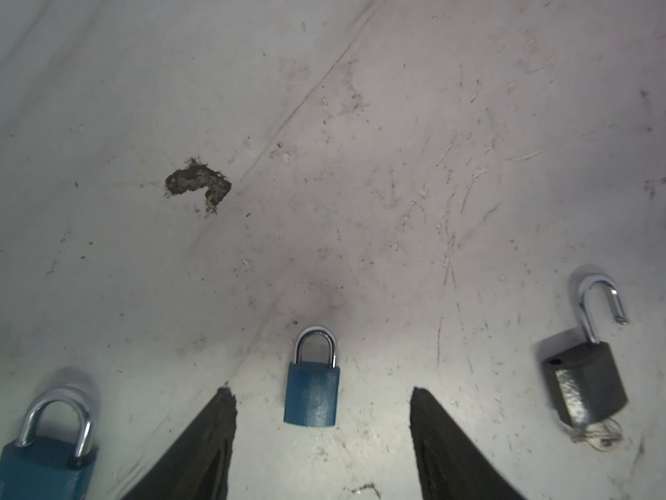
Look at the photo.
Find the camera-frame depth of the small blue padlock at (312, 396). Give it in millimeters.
131
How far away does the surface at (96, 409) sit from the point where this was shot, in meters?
0.135
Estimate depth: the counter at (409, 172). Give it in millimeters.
145
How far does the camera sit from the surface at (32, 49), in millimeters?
135
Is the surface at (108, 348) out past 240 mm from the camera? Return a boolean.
false
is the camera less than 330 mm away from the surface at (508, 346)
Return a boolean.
true
